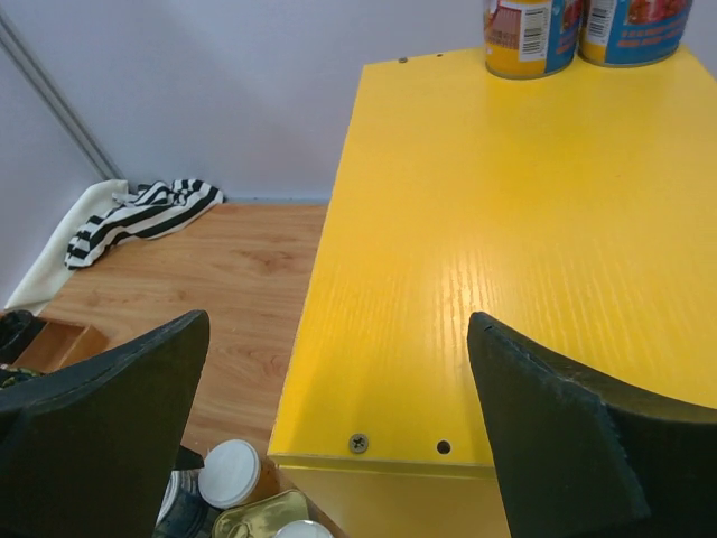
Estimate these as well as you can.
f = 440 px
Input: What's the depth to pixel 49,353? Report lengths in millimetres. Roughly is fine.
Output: It's about 708 mm away.
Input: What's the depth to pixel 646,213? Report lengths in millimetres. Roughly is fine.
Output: It's about 209 mm away.
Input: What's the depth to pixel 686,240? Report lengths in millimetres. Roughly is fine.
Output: It's about 194 mm away.
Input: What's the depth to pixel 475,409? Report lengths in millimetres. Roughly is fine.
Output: It's about 163 mm away.
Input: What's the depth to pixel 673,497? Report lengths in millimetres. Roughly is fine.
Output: It's about 58 mm away.
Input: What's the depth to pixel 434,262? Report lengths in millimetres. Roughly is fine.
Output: It's about 218 mm away.
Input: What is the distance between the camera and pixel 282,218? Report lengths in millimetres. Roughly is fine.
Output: Roughly 838 mm.
